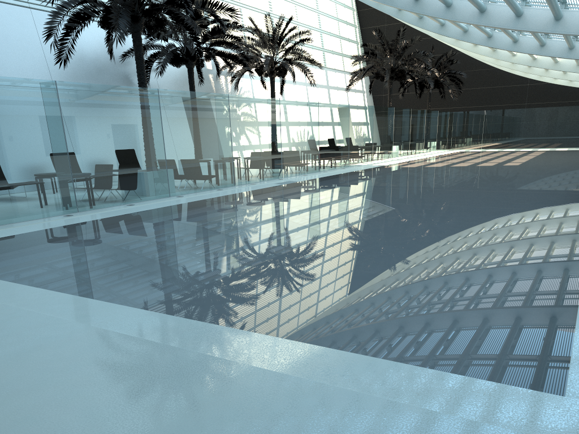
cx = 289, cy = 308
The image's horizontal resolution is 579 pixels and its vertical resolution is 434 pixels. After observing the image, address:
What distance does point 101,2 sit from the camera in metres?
13.0

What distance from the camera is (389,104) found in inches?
1114

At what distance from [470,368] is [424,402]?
2.08 feet

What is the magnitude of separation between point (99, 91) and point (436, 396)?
10776 mm

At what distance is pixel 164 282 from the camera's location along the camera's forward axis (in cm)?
551

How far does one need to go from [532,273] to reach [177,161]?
33.5 ft

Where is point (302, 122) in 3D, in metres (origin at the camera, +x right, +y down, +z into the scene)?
(0.49, -6.90, 18.30)

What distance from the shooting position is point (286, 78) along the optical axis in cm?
2930

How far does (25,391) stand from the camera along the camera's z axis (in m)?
3.09

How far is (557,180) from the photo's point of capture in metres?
14.4

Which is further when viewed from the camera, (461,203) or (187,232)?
(461,203)

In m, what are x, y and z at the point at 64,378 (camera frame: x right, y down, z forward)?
(-1.48, 0.46, 3.25)

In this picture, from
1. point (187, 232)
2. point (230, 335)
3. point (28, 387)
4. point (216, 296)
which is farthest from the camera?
point (187, 232)

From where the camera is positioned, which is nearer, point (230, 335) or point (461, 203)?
point (230, 335)

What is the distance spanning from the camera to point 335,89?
3447 centimetres

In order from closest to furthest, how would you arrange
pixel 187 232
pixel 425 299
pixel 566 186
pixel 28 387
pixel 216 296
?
pixel 28 387
pixel 425 299
pixel 216 296
pixel 187 232
pixel 566 186

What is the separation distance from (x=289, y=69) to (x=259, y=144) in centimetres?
835

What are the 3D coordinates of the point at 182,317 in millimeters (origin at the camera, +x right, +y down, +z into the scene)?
(-951, 82, 4398)

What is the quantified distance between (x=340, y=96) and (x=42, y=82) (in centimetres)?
2873

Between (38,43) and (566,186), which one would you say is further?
(38,43)

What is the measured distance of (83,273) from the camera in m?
5.98

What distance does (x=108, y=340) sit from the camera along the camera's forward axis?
12.6ft

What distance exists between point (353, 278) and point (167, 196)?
8965mm
